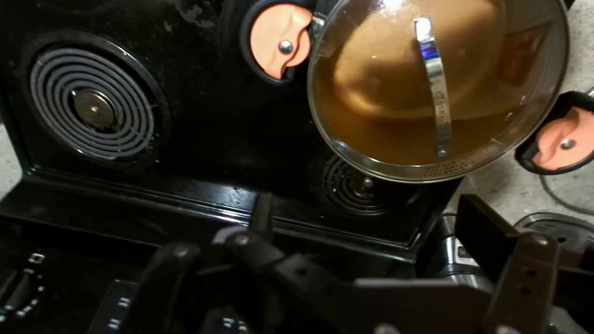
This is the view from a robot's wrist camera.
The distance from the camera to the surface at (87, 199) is 0.615 meters.
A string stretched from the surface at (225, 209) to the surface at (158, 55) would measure 0.293 meters.
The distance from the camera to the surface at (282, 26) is 0.288 meters.
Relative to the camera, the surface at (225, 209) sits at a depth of 0.640 meters.
